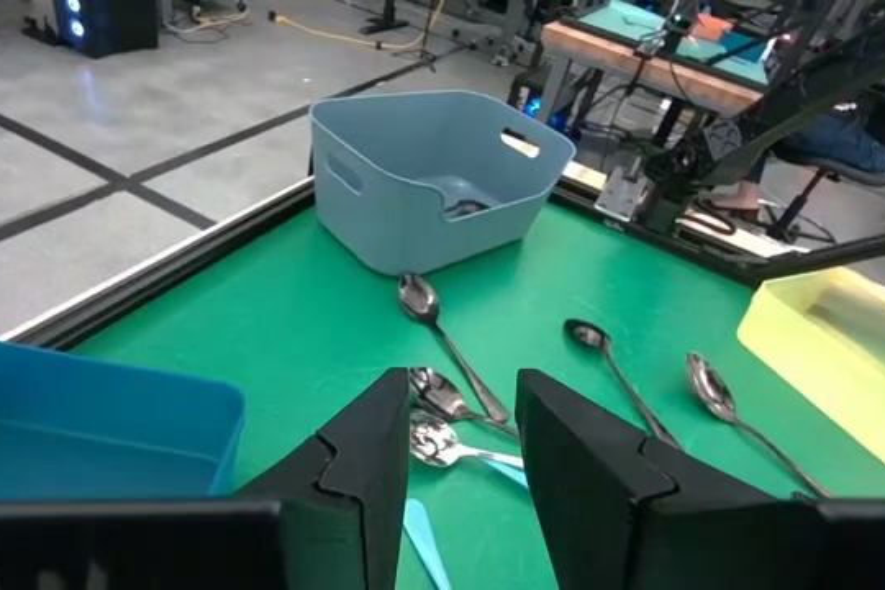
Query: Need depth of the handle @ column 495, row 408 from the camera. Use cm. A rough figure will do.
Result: 42
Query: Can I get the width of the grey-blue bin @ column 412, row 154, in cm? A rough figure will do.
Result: 27
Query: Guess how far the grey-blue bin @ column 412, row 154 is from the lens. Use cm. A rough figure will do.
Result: 65
